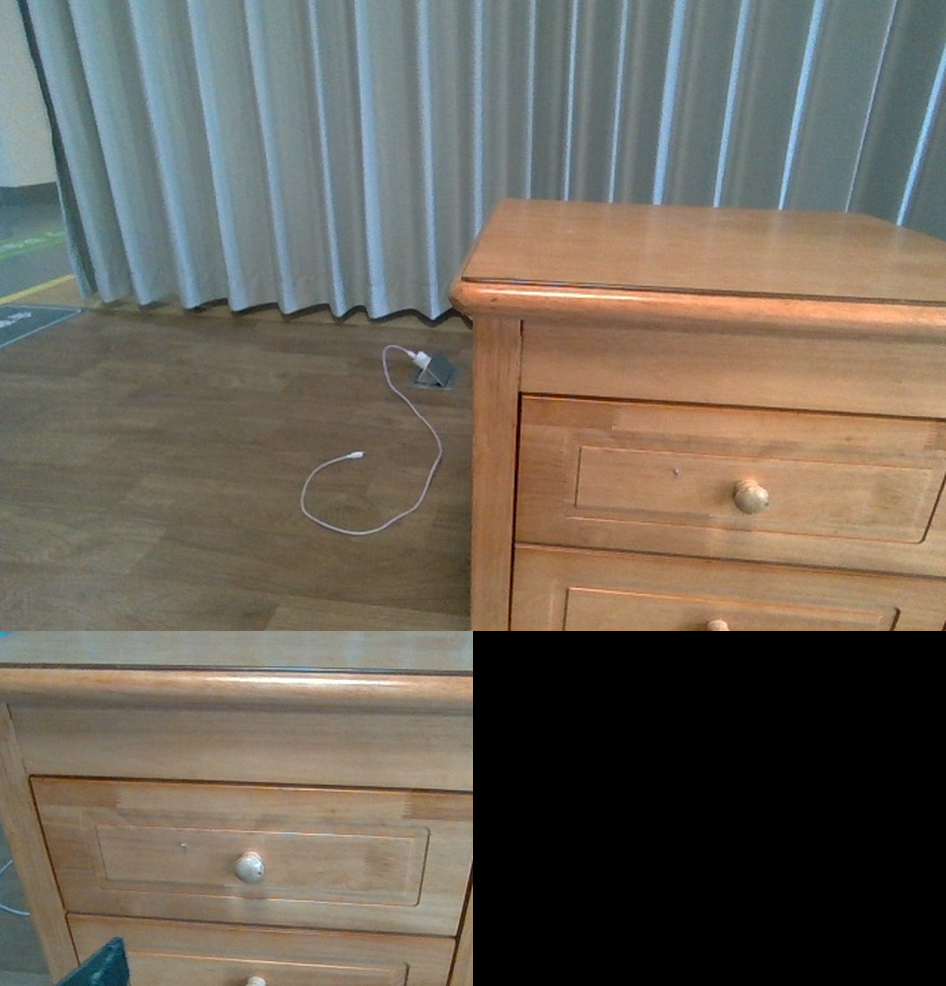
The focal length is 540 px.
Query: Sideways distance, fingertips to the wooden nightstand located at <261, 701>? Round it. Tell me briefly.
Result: Best guess: 0.02 m left.
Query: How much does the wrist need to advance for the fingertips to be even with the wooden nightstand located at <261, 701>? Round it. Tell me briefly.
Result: 0.30 m forward.
